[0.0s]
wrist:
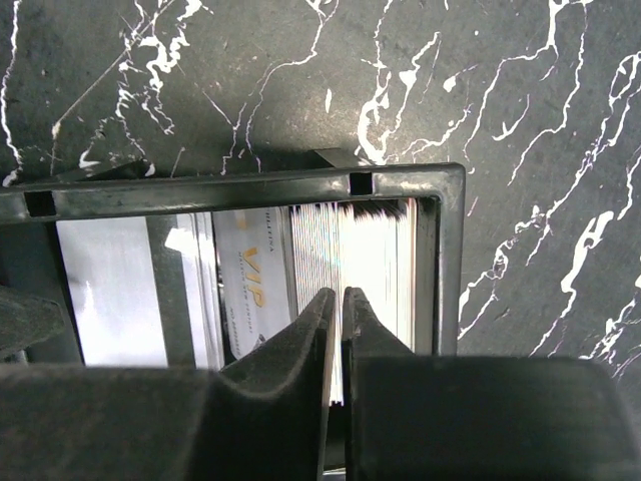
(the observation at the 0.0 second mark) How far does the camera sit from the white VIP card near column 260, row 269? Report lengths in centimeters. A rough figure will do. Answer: 19 cm
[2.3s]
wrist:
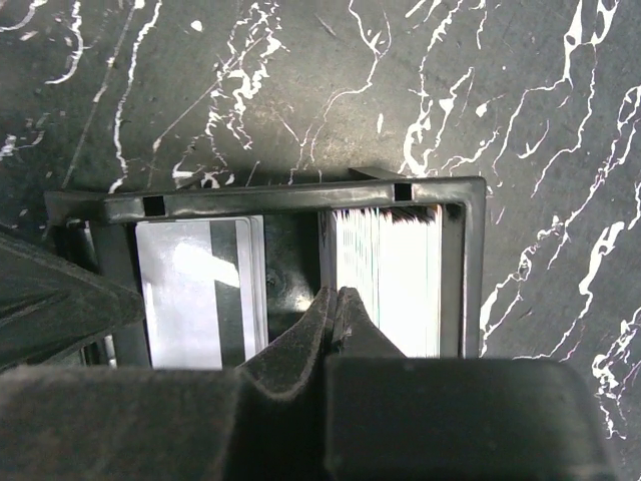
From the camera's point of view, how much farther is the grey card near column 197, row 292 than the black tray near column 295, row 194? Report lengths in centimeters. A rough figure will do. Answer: 7 cm
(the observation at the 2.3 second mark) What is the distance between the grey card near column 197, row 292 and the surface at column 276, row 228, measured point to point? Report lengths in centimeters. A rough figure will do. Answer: 5 cm
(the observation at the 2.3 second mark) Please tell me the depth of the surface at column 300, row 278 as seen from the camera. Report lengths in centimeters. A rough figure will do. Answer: 24 cm
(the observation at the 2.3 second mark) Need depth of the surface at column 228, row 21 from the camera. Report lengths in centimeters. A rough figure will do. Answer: 22 cm
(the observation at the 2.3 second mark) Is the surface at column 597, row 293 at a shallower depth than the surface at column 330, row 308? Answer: nope
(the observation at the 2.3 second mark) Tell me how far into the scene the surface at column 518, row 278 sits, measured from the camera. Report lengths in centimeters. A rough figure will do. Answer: 26 cm
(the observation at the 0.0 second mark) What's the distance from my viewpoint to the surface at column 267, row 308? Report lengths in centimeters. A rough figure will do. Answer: 20 cm
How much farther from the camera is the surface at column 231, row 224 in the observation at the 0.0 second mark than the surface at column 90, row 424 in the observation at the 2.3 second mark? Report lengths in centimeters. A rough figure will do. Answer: 16 cm
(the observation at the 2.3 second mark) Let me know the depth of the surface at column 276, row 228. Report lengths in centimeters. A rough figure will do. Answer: 24 cm
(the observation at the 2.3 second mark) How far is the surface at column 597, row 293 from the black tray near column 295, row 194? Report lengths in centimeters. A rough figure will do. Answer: 23 cm
